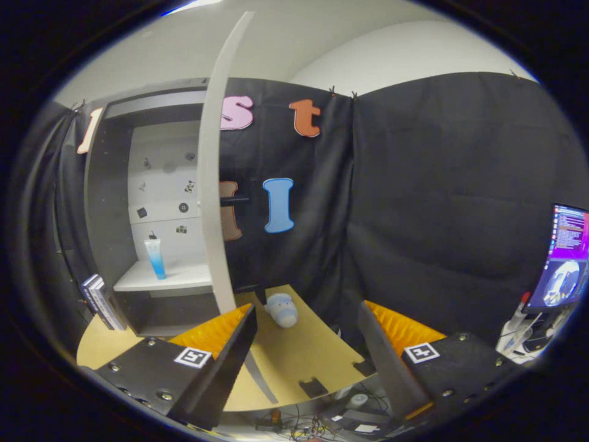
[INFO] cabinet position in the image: (156, 202)
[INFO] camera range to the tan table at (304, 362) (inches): 20.8
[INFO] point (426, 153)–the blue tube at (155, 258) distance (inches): 44.3
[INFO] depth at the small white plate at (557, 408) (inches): small white plate not found
